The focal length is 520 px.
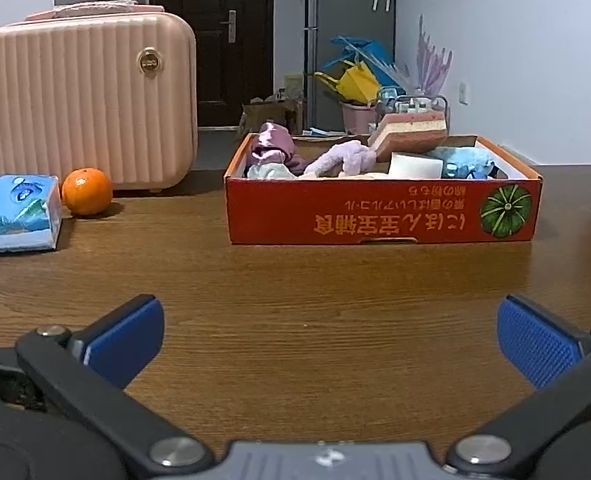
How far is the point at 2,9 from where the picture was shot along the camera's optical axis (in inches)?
95.29

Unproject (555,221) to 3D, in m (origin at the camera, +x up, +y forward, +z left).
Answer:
(0.016, 0.584, -0.315)

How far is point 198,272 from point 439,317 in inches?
8.65

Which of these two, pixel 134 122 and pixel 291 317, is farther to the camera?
pixel 134 122

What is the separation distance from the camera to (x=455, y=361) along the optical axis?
347mm

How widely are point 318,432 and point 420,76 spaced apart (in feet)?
8.391

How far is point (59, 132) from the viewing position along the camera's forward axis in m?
0.634

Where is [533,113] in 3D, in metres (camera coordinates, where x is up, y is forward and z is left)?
(0.375, 1.459, -0.729)

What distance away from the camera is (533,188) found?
19.93 inches

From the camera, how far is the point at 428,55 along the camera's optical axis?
8.049 ft

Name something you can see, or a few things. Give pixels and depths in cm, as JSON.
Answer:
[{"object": "brown wooden table", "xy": [350, 284], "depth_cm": 46.0}, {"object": "pink ribbed case", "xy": [87, 101], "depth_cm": 62.4}, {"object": "red cardboard box", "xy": [383, 211], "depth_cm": 52.0}]

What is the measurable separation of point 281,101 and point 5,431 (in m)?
4.691

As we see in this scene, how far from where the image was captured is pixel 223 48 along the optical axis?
4710 mm

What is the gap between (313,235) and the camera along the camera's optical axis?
0.533 metres

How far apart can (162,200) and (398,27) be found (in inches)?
107.22

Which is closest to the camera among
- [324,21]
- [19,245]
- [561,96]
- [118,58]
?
[19,245]

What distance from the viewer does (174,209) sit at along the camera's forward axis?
63.4 cm

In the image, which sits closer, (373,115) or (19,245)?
(19,245)
